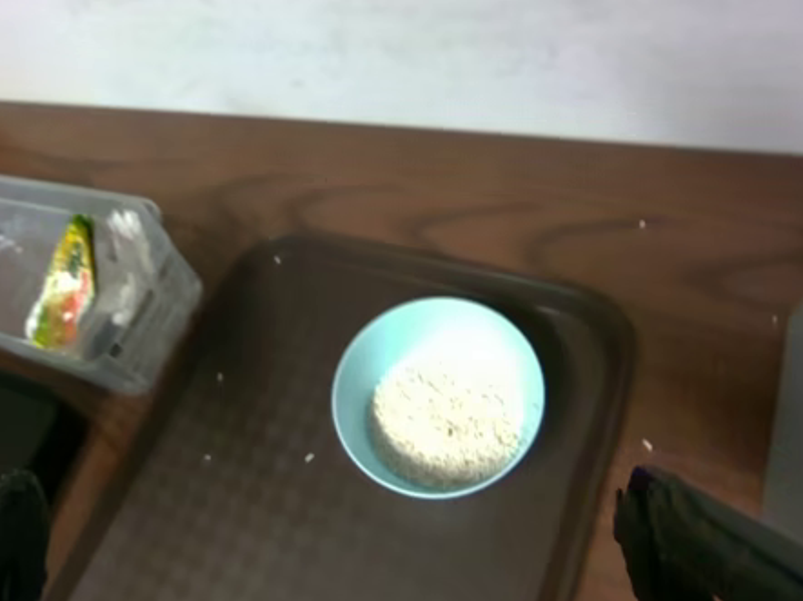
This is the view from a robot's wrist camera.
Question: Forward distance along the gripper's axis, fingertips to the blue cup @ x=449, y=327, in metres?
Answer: 0.257 m

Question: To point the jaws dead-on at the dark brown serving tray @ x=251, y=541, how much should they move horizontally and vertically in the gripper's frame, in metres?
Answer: left 0.046 m and down 0.223 m

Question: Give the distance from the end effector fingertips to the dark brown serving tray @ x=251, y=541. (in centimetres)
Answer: 30.8 cm

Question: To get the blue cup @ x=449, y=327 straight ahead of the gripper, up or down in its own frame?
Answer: down

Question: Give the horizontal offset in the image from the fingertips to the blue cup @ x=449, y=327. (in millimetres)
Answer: right 78 mm

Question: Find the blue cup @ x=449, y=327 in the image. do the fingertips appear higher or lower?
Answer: lower

